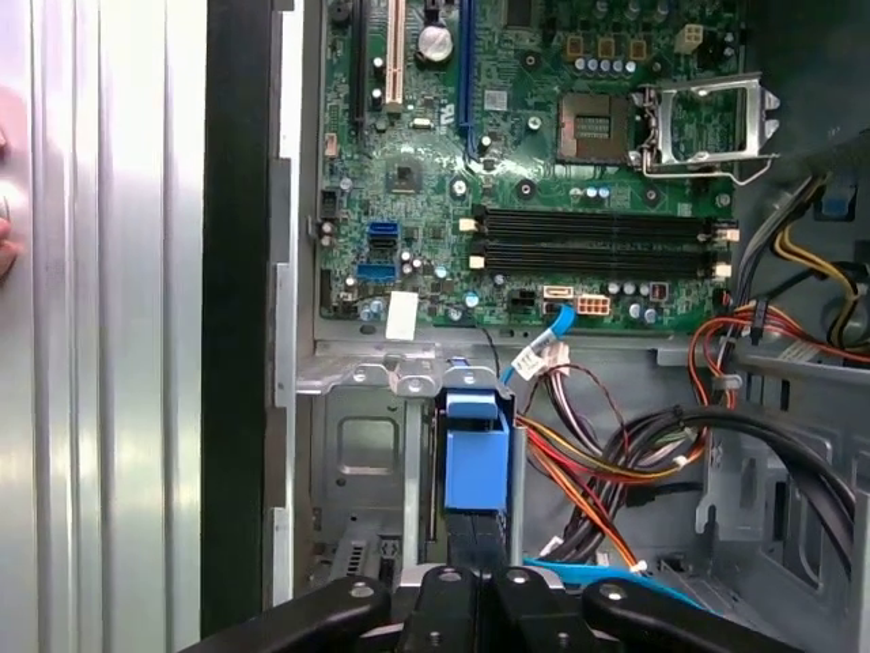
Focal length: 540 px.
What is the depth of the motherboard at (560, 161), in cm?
31.4
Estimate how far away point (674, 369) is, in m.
0.34
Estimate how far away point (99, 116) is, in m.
0.32
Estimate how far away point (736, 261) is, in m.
0.33
